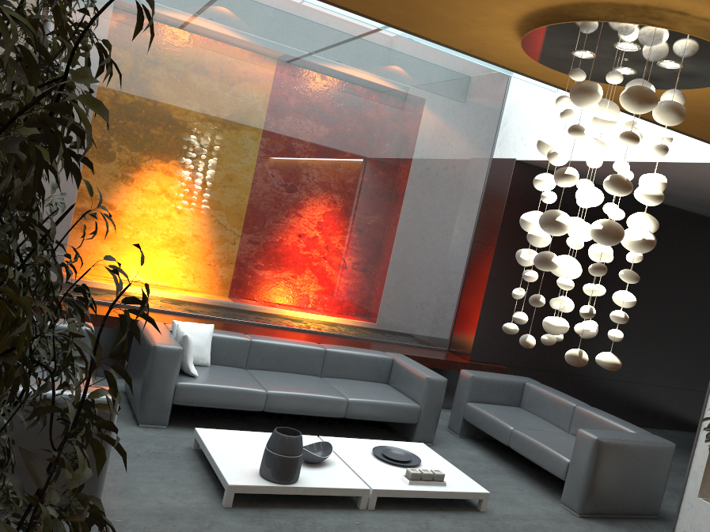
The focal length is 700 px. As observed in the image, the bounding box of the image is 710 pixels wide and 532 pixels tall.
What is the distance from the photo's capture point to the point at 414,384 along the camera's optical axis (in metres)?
6.62

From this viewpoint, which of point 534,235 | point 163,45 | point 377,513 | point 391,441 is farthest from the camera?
point 163,45

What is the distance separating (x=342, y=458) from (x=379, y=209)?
3451mm

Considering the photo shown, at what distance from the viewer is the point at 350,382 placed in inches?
264

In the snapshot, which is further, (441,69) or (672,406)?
(672,406)

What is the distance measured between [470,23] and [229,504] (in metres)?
3.14

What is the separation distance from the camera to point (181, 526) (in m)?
3.98

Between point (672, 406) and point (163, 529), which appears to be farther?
point (672, 406)

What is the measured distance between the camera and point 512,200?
26.6 feet

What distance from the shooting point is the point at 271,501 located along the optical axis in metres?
4.58

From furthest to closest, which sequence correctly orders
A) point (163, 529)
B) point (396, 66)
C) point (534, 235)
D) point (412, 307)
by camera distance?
point (412, 307), point (396, 66), point (163, 529), point (534, 235)

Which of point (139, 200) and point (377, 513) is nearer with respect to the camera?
point (377, 513)

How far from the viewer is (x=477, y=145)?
8385 mm

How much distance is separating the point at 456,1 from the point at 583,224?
48.6 inches

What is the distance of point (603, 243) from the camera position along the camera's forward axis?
121 inches

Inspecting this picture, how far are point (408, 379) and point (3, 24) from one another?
6008mm

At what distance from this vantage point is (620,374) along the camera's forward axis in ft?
30.4

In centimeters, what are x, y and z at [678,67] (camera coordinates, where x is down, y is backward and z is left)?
(-93, -330, -152)

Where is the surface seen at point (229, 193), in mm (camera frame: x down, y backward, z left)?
(-748, -7226, 1293)

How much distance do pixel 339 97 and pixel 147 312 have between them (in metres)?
6.51

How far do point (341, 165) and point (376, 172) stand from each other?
17.1 inches

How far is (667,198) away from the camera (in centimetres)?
848

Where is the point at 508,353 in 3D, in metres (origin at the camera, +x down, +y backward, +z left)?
(1.06, -8.42, -1.85)
